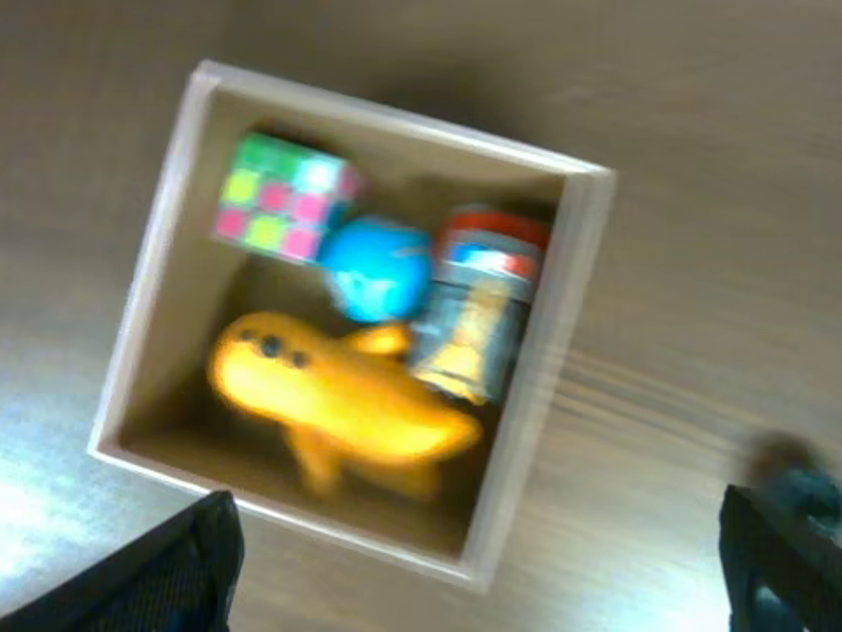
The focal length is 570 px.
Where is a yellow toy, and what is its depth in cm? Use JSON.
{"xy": [358, 413], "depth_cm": 28.4}
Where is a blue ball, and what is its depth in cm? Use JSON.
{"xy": [374, 255], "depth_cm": 29.2}
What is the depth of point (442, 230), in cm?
34.2
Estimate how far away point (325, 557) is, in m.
0.352
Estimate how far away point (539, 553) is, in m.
0.341
